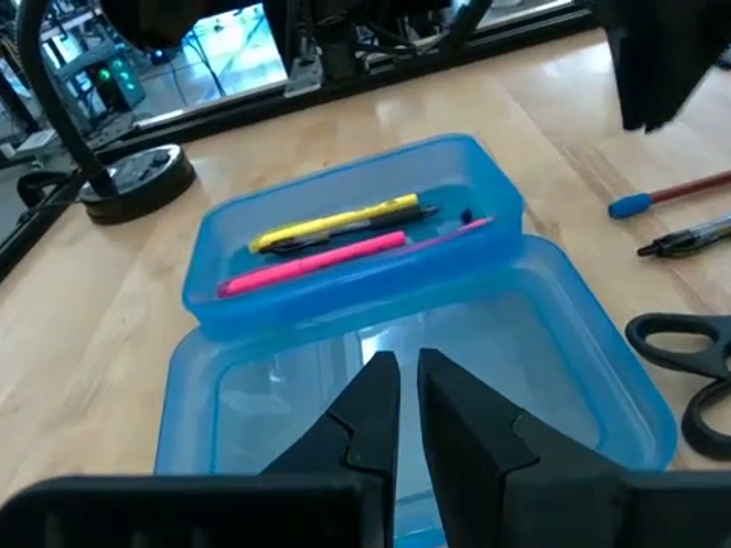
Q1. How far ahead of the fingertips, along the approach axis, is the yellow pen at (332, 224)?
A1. 275 mm.

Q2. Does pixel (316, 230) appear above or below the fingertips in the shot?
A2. Above.

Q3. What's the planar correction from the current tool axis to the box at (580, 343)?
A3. Right: 97 mm, down: 53 mm.

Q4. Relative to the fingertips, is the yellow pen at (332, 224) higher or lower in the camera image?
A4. Higher.

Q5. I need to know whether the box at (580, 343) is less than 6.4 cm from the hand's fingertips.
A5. No.

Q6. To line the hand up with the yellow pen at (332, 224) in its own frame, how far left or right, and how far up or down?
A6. Left: 29 mm, down: 34 mm.

